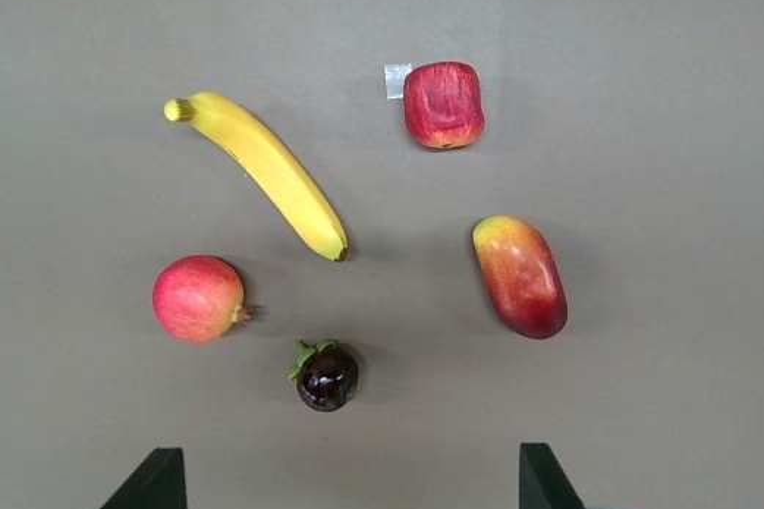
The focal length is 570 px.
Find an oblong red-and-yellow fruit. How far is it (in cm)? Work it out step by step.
Pixel: (515, 258)
Edges: (503, 216), (539, 338)
Size in pixels = √((539 − 503)² + (338 − 216)²) = 127 px
True size ≈ 11.3 cm
Distance = focal length × true size / size in pixels = 570 × 11.3 / 127 = 50.7 cm
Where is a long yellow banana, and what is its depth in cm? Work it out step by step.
Pixel: (216, 116)
Edges: (189, 97), (345, 239)
Size in pixels = √((345 − 189)² + (239 − 97)²) = 211 px
True size ≈ 17.7 cm
Distance = focal length × true size / size in pixels = 570 × 17.7 / 211 = 47.8 cm
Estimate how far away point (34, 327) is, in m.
0.57
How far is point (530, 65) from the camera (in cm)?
50.6
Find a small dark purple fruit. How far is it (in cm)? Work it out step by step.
Pixel: (323, 373)
Edges: (324, 341), (324, 411)
Size in pixels = 411 − 341 = 70 px
True size ≈ 6.5 cm
Distance = focal length × true size / size in pixels = 570 × 6.5 / 70 = 52.9 cm
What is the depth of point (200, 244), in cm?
54.7
